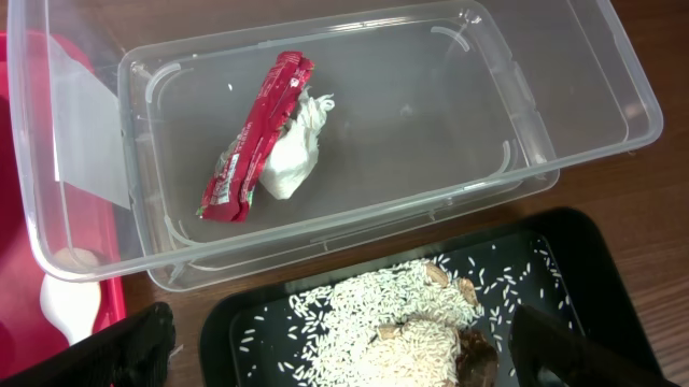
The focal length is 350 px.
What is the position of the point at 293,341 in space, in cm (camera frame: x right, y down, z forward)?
(-3.2, 9.8, 22.8)

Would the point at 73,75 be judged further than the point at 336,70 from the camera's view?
No

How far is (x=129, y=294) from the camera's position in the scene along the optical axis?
0.23 meters

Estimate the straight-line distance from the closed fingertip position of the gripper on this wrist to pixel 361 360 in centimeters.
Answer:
15.4

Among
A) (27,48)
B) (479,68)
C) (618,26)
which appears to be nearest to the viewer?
(27,48)

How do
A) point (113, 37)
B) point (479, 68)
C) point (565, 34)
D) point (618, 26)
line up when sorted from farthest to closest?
point (479, 68), point (113, 37), point (565, 34), point (618, 26)

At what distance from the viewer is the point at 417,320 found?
234mm

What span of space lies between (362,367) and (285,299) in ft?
0.22

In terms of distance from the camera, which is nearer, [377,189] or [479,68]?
[377,189]

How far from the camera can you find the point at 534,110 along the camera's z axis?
0.29m

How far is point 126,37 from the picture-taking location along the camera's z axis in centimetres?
27.7

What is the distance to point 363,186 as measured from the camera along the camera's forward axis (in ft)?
0.88

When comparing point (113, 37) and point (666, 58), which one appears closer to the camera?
point (113, 37)

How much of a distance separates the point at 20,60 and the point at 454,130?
0.27 meters

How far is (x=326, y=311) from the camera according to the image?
23.6 centimetres

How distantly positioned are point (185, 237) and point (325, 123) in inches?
5.25

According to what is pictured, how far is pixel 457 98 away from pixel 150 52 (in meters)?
0.25

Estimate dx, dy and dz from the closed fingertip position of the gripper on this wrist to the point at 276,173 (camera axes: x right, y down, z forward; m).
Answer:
(-0.042, -0.047, 0.130)

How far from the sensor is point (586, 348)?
0.223 ft

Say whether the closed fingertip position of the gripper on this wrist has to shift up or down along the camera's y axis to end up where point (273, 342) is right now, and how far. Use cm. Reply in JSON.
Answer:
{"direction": "down", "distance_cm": 6.3}

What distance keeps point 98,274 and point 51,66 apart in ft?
0.37

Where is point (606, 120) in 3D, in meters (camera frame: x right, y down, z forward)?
(0.166, -0.045, 0.217)

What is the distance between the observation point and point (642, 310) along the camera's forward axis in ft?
0.85

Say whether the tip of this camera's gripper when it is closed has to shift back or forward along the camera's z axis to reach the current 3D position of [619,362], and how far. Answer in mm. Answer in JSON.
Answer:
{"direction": "back", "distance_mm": 32}

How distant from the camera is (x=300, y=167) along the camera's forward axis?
227 mm

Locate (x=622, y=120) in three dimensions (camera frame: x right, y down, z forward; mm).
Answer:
(167, -42, 205)

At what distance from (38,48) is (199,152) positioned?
0.11 meters
